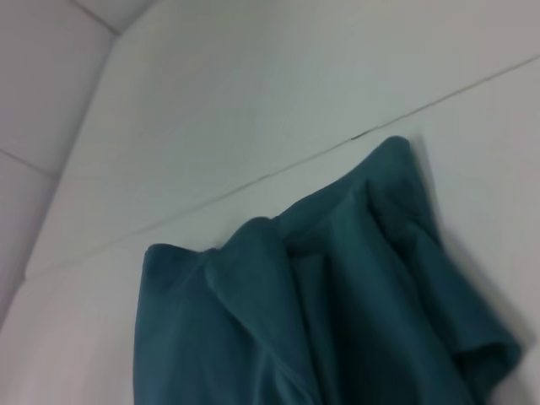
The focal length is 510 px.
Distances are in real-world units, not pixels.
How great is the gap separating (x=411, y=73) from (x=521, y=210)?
0.161m

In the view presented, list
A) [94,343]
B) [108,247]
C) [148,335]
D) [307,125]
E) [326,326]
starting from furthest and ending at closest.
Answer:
[108,247] > [94,343] > [307,125] > [148,335] > [326,326]

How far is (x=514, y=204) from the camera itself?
0.975 ft

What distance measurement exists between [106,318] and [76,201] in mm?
313

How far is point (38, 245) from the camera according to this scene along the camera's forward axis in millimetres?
869

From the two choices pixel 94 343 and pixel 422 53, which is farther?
pixel 94 343

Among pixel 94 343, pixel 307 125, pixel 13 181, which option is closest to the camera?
pixel 307 125

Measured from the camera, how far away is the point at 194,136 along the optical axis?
0.637 meters

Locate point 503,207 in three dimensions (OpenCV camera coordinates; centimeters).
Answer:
(13.3, 0.2, 30.1)

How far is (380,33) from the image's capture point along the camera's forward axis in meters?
0.459

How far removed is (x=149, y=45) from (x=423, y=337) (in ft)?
2.657

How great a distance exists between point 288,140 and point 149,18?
0.650 meters

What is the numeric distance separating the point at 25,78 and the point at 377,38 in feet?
2.420

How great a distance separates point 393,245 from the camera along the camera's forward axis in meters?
0.321

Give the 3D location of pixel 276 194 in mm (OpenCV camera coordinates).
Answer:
(1, -9, 464)

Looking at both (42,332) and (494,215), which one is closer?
(494,215)

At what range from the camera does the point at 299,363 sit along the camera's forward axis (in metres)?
0.284

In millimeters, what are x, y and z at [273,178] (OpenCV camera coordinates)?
(-2, -24, 477)

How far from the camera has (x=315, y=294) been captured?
1.068 feet

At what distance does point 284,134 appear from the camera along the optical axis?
19.55 inches

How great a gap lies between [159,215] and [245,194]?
15.6cm

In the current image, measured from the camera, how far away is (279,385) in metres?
0.282

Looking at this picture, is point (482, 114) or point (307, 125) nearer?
point (482, 114)
